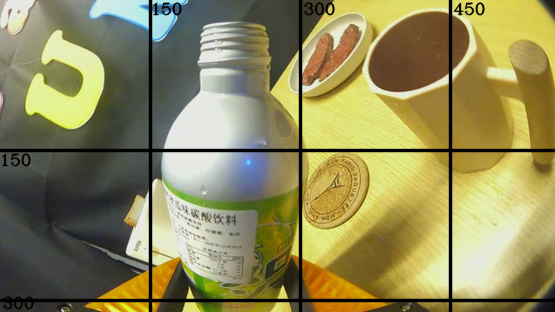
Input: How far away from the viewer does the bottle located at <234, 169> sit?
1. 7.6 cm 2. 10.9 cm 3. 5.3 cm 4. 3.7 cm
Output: 1
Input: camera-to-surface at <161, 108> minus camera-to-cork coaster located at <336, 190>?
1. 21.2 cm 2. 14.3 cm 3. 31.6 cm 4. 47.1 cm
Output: 3
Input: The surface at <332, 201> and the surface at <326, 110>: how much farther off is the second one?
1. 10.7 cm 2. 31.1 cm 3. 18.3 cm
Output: 1
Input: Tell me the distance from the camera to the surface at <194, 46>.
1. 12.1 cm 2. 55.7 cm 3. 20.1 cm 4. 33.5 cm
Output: 2
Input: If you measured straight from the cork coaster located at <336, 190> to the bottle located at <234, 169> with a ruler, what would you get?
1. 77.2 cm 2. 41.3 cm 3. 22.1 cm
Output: 3
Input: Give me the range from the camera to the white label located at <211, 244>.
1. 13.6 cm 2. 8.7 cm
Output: 2
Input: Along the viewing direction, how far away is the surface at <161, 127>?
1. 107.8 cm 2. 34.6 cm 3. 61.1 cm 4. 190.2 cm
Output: 3
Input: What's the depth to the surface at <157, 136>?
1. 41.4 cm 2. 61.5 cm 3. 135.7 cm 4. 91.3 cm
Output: 2
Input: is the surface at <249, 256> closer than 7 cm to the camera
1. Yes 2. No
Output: 2
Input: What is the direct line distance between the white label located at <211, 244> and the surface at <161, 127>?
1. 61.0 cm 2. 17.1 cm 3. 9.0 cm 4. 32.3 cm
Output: 1
